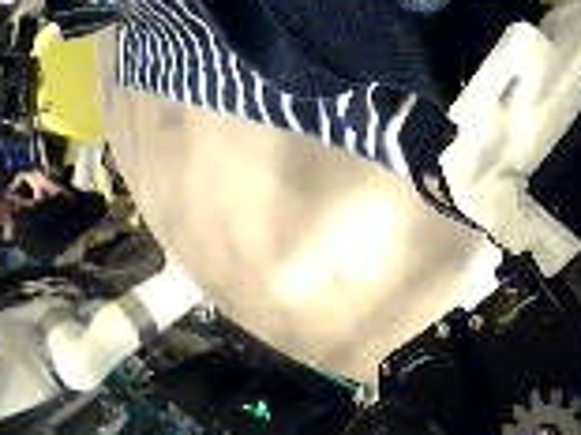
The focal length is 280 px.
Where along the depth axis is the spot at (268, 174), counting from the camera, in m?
0.275m

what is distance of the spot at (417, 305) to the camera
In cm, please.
23.8cm

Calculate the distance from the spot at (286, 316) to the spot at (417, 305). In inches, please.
6.8in

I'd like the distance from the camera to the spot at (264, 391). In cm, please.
50.2cm

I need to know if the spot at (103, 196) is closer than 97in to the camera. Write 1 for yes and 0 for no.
1

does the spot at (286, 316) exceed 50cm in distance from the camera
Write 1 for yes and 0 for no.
0

